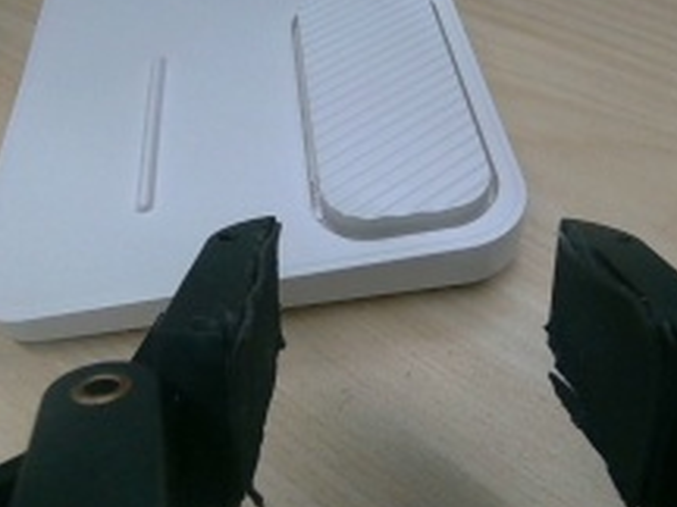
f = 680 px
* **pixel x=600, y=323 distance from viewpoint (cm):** 8.1
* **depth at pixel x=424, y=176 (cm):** 14.6
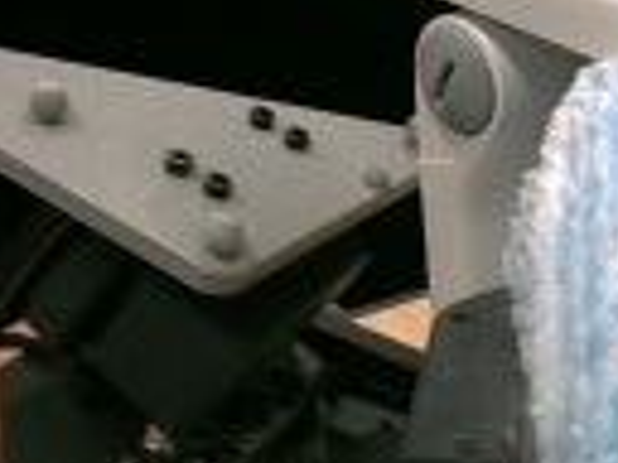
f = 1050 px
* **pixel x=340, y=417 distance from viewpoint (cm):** 21.5
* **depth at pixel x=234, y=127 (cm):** 19.3
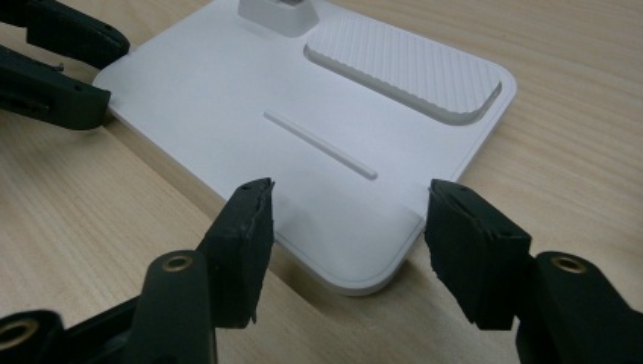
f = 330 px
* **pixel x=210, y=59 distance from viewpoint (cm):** 16.4
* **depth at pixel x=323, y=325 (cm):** 10.5
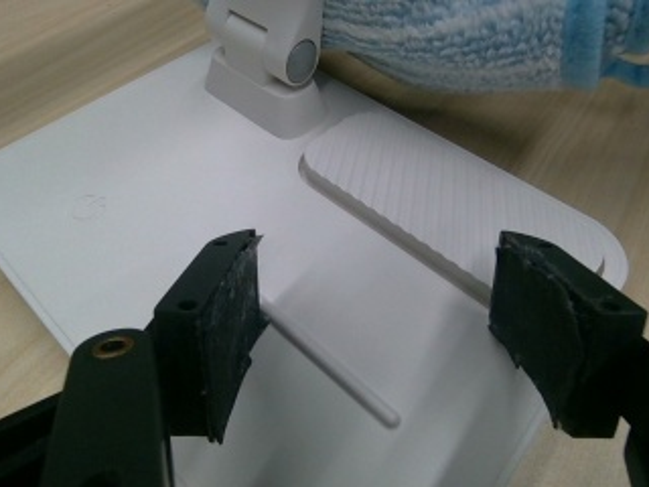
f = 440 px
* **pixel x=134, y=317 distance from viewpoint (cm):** 9.9
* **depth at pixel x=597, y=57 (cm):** 11.6
